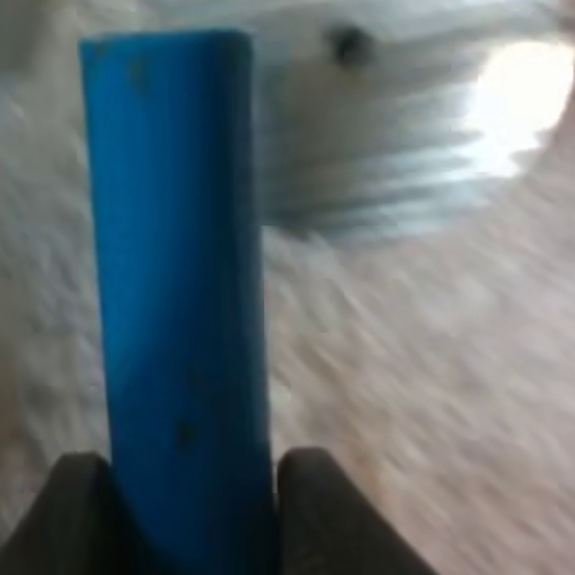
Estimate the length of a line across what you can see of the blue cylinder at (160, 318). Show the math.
Actual size ≈ 1.4 cm
Edges: (102, 321), (261, 314)
Size in the image = √((261 − 102)² + (321 − 314)²) = 159 px
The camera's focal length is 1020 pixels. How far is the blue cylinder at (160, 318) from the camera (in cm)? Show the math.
Depth = focal length × actual size / size in the image = 1020 × 1.4 / 159 = 9.0 cm
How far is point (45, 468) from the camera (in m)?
0.176
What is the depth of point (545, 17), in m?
0.117
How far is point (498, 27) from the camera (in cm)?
11.8
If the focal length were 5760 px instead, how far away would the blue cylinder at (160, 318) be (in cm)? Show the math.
Depth = focal length × actual size / size in the image = 5760 × 1.4 / 159 = 50.7 cm
